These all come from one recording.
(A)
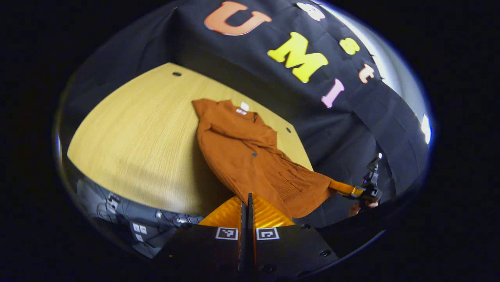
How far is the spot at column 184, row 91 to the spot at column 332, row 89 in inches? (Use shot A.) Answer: 36.5 in
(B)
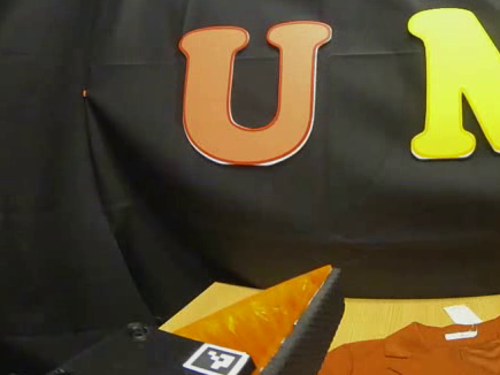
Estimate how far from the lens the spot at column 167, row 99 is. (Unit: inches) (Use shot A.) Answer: 14.1 in
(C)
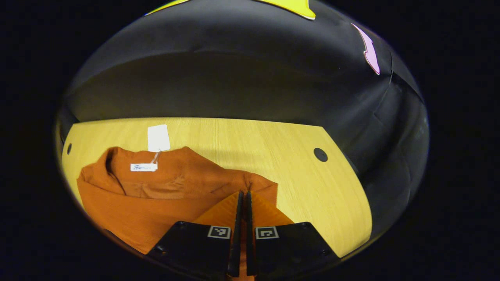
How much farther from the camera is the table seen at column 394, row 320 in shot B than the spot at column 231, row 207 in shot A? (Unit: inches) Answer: 20.7 in
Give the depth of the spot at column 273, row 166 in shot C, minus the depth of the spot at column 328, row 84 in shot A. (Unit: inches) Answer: -15.8 in
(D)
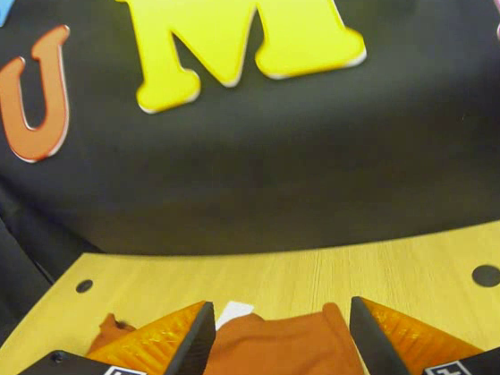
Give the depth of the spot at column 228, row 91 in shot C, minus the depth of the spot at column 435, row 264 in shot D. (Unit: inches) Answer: -6.5 in
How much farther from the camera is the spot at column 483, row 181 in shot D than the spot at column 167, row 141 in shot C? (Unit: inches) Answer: 6.7 in
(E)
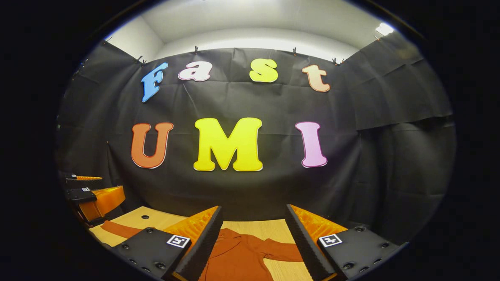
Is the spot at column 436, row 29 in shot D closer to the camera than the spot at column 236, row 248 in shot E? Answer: yes
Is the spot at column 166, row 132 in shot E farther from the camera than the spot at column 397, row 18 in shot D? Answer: yes
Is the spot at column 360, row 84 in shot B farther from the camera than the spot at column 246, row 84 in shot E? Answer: no
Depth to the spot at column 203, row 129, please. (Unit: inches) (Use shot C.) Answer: 10.4 in
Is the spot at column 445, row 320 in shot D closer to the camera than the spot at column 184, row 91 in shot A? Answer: yes
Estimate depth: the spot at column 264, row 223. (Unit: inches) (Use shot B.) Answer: 28.7 in
